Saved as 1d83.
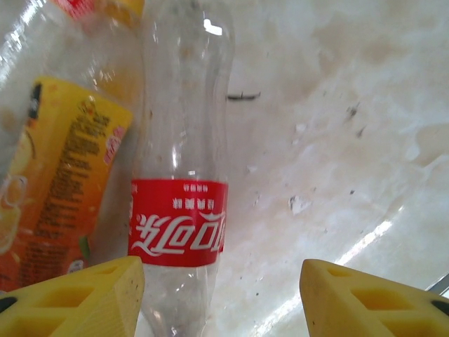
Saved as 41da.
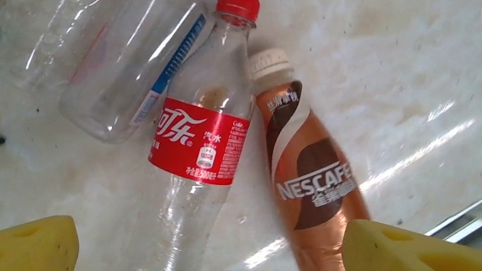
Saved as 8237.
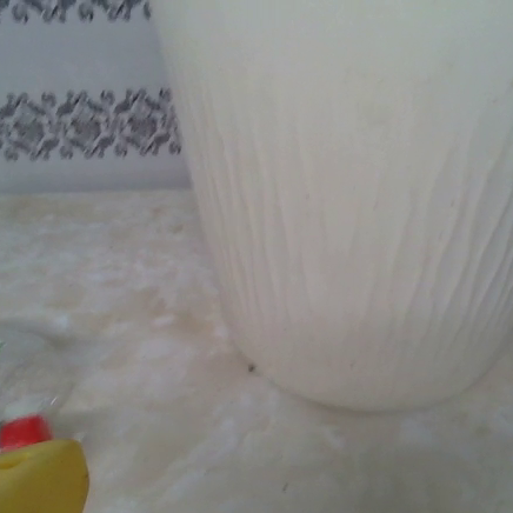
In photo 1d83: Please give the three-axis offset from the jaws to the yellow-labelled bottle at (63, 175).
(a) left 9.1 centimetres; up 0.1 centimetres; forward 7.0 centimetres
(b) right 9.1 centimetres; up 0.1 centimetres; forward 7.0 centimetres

a

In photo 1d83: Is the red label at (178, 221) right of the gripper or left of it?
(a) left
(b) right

a

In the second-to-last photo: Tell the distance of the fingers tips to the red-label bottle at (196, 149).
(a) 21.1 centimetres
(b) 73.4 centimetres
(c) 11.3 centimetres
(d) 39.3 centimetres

c

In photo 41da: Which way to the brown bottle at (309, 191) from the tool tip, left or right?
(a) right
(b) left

a

